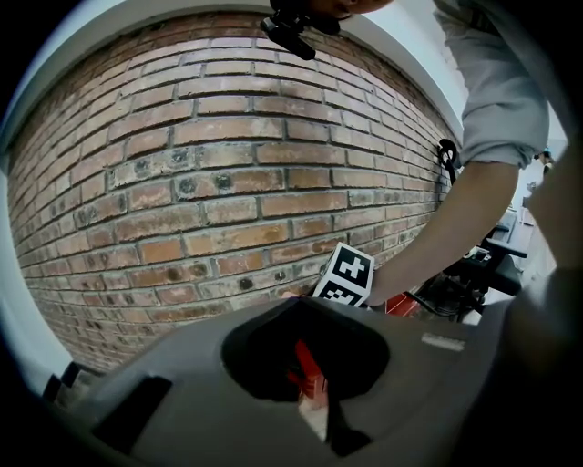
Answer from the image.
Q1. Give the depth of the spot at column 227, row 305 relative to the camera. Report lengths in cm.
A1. About 31.3 cm

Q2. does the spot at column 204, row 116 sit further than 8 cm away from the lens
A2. Yes

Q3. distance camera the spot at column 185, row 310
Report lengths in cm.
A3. About 27.5 cm

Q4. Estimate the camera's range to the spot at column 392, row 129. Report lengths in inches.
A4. About 15.0 in

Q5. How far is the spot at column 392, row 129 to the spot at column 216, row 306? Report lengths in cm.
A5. About 81.9 cm

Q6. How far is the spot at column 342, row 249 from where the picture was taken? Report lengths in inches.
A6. About 7.9 in

